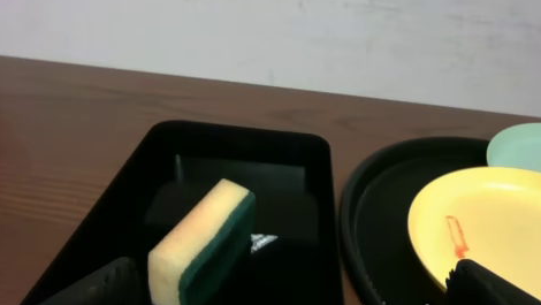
In terms of depth, which comes first from the camera: pixel column 341, row 183 or pixel column 147, row 299? Reply in plain English.
Between pixel column 341, row 183 and pixel column 147, row 299, the lens is nearest to pixel column 147, row 299.
Of pixel column 215, row 239 and the yellow plate, which lies nearer to the camera? Reply in plain English. It may not be in the frame, in which case answer 'skip'.
Weighing pixel column 215, row 239 against the yellow plate for camera distance, the nearer is pixel column 215, row 239.
Distance to pixel column 374, row 139 exceeds distance to pixel column 353, row 281 by how much? Measure in meters. No need to be exact. Reply in plain English.
From the camera, pixel column 374, row 139 is more distant than pixel column 353, row 281 by 0.20m.
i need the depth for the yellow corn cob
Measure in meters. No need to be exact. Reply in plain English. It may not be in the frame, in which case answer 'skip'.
skip
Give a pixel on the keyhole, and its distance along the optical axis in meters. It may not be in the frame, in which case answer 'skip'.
skip
